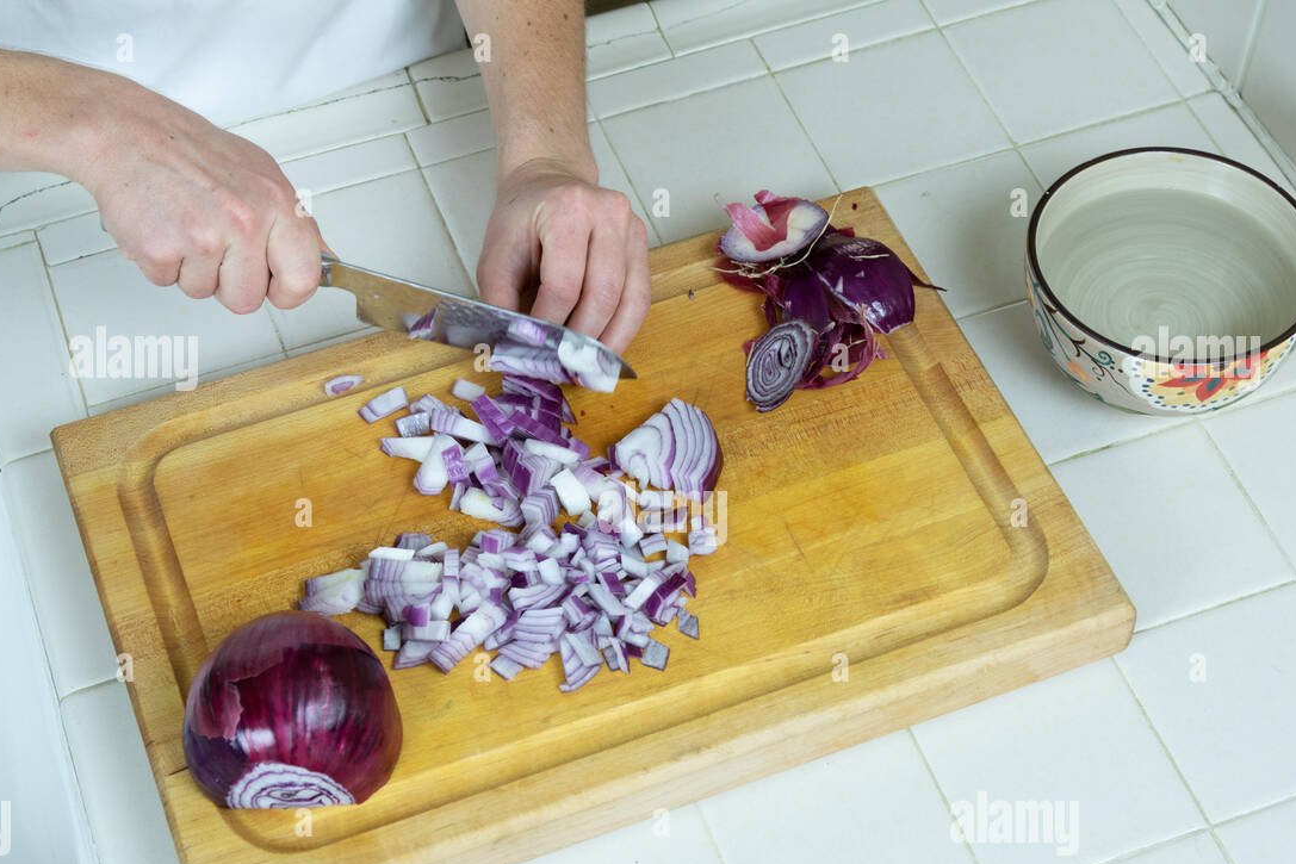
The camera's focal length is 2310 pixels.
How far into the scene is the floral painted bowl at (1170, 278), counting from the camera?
approximately 114.5 cm
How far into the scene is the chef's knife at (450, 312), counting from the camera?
approximately 107.5 cm
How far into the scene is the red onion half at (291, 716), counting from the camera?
approximately 97.1 cm
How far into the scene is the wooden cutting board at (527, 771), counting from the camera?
approximately 102.3 cm
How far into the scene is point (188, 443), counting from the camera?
approximately 111.4 cm
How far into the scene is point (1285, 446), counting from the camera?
approximately 113.8 cm
